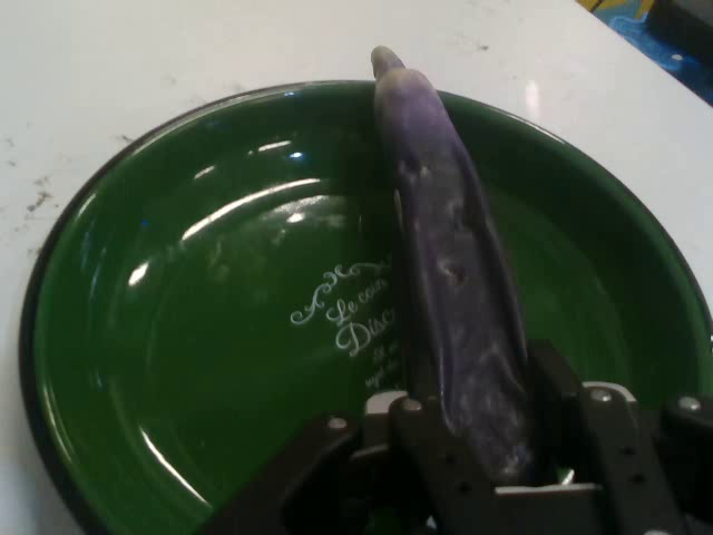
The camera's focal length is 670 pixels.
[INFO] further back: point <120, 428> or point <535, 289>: Point <535, 289>
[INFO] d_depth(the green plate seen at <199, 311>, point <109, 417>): 39 mm
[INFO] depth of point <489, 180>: 288 mm
